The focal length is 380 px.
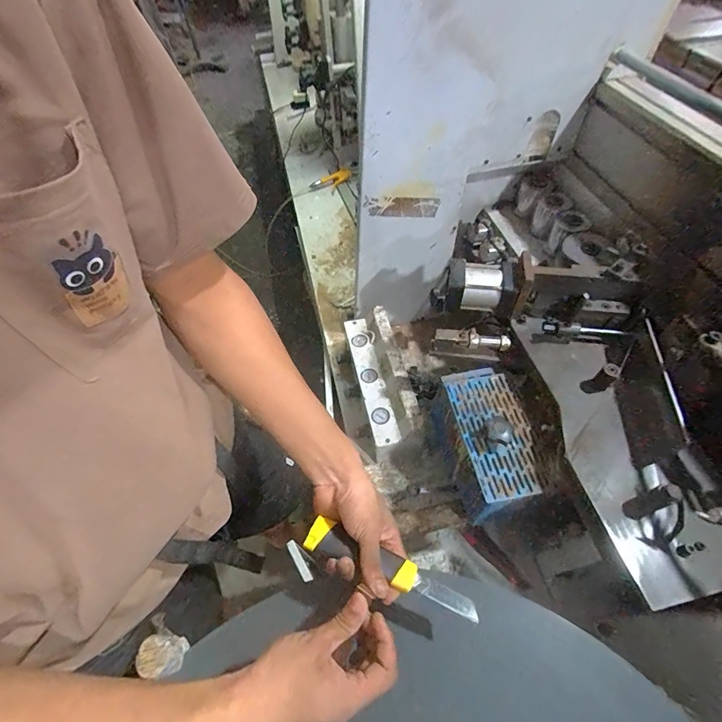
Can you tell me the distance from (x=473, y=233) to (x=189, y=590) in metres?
0.899

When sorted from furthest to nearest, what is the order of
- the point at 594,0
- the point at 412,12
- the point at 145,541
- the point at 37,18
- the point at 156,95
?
the point at 412,12
the point at 594,0
the point at 145,541
the point at 156,95
the point at 37,18

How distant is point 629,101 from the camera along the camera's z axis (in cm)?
70.4

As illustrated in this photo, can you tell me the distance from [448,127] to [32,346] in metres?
0.749

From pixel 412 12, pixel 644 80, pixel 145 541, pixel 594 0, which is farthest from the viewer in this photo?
pixel 644 80

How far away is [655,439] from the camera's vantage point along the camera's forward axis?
54.5 cm

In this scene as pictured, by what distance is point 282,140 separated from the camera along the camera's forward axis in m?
1.931

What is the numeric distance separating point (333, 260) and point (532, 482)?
991mm

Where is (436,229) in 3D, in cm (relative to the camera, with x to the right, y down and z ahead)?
(18.2, -31.6, 92.0)

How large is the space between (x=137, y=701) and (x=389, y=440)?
1.930 feet

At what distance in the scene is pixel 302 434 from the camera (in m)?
0.436

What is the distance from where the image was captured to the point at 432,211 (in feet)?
2.821

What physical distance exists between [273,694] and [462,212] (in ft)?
3.141

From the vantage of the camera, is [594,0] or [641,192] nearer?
[594,0]

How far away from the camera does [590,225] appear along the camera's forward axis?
30.76 inches

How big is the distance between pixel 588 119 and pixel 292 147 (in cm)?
141.6

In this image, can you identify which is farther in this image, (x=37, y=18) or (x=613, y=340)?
(x=613, y=340)

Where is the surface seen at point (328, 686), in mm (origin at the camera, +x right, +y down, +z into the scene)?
(-28, 279, 327)

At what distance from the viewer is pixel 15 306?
20.3 cm

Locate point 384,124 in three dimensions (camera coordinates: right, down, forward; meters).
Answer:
(0.042, -0.419, 0.676)

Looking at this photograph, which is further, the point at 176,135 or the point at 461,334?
the point at 461,334

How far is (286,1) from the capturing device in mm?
1949

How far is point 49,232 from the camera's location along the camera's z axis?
0.201 meters
